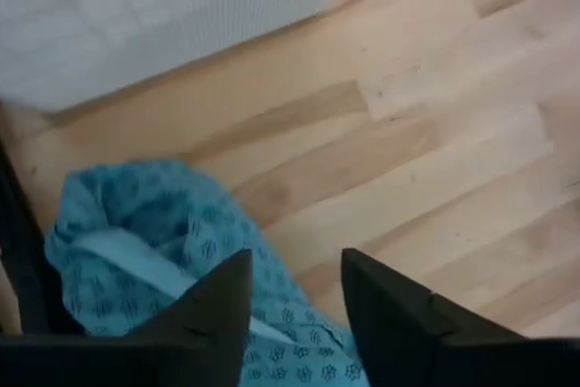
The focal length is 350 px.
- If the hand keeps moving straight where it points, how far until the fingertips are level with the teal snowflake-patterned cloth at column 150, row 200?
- 4.2 inches
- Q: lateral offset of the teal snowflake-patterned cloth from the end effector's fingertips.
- Left 3.2 inches
